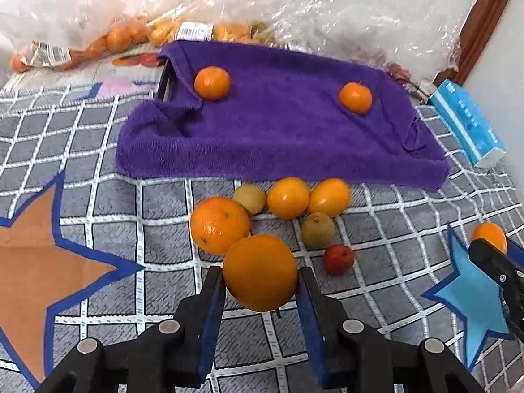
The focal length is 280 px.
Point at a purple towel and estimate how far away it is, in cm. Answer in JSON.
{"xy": [280, 123], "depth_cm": 28.8}
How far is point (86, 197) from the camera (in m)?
0.19
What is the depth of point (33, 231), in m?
0.16
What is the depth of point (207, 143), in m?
0.21
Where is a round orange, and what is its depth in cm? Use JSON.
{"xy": [260, 266], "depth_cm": 10.4}
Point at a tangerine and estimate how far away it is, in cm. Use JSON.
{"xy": [354, 96], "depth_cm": 30.7}
